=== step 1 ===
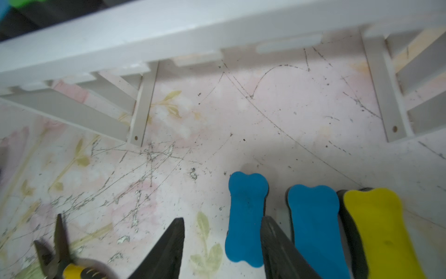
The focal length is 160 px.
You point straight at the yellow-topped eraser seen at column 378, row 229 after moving 116 millimeters right and 20 millimeters down.
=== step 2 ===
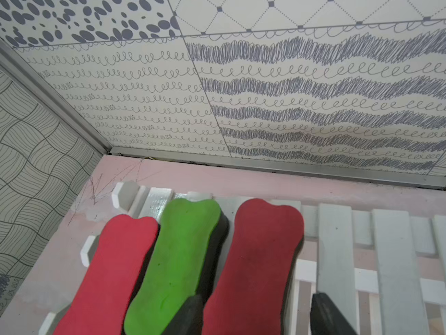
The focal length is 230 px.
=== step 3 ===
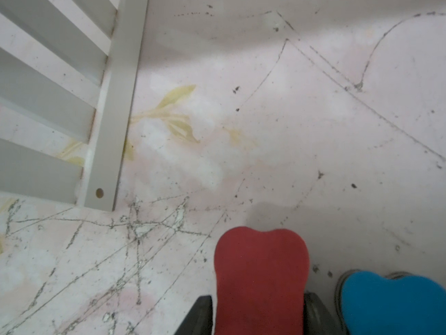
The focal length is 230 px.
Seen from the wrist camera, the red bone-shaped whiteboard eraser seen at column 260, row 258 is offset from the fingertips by 2 millimeters right.
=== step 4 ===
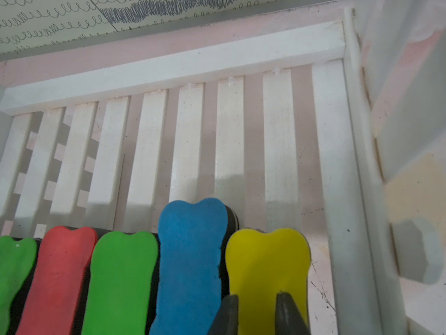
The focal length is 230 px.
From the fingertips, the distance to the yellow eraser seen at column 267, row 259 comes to 18 millimeters.
